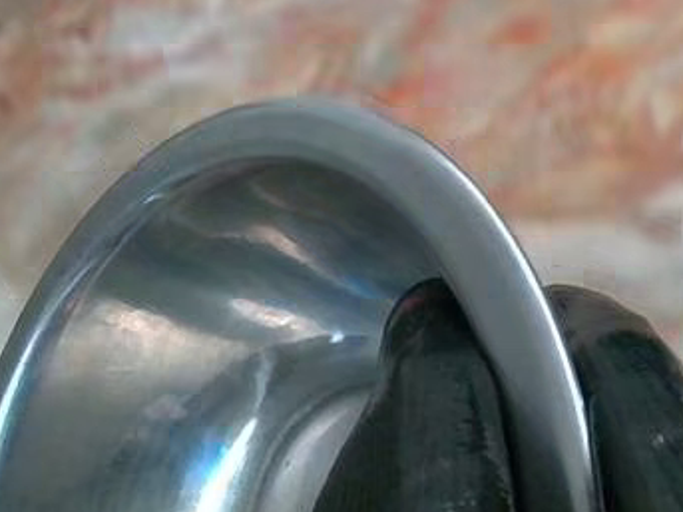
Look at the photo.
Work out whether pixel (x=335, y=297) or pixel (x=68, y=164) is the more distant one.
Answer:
Between pixel (x=335, y=297) and pixel (x=68, y=164), the one lying at greater depth is pixel (x=68, y=164).
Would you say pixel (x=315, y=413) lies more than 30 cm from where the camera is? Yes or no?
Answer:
No.
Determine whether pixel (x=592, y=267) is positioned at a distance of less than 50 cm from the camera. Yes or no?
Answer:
Yes.
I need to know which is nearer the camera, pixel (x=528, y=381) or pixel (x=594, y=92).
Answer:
In this photo, of pixel (x=528, y=381) and pixel (x=594, y=92), the one closer to the camera is pixel (x=528, y=381).
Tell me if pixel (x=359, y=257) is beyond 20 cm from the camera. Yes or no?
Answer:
No.
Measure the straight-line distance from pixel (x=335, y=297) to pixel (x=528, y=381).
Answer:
The 3D distance between pixel (x=335, y=297) and pixel (x=528, y=381) comes to 6.6 cm.
